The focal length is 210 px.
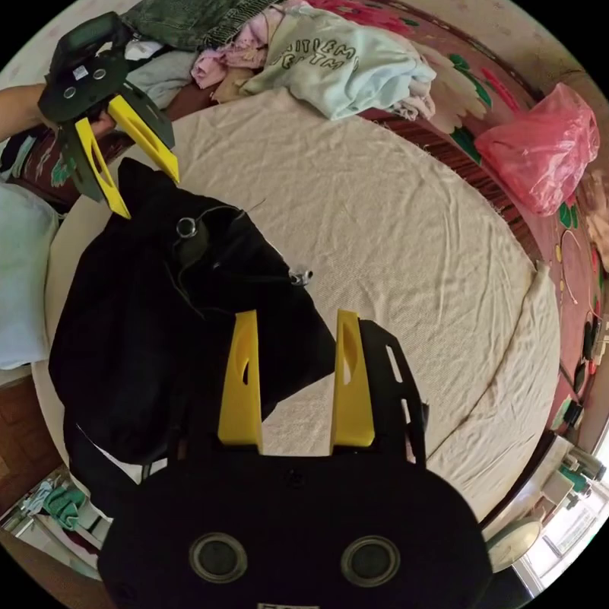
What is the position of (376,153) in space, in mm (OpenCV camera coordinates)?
(81, -166, 194)

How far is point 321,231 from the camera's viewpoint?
0.607ft

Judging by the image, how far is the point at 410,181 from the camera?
0.19 m

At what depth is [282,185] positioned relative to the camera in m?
0.18

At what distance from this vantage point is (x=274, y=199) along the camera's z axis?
0.598ft

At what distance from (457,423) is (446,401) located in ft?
0.13

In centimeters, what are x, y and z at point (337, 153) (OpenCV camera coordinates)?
(3.7, -16.0, 19.2)

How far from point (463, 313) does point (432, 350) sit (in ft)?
0.18

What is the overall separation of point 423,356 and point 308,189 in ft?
0.64

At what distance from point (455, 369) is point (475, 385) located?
0.04 meters

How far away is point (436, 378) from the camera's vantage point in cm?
18.9

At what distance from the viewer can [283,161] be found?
0.18m

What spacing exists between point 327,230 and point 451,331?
0.532 ft

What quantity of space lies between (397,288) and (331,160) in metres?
0.14

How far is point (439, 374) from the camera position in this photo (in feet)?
0.62

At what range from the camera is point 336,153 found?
7.57 inches

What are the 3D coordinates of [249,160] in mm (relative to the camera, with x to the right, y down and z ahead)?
(-53, -144, 182)

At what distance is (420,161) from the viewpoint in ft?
0.65
